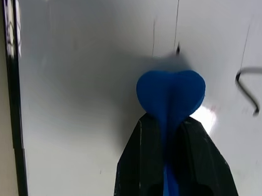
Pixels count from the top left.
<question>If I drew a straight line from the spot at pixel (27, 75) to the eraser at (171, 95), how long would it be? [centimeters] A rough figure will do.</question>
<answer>Around 7 centimeters</answer>
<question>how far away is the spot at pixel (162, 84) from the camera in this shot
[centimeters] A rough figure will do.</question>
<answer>Around 11 centimeters</answer>
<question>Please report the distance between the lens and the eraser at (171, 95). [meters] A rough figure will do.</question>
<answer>Around 0.11 meters</answer>
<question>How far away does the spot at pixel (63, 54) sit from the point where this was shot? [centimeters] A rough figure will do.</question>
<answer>Around 12 centimeters</answer>
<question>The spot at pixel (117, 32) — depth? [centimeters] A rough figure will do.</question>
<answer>Around 12 centimeters</answer>
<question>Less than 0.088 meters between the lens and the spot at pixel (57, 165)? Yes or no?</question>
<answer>No</answer>
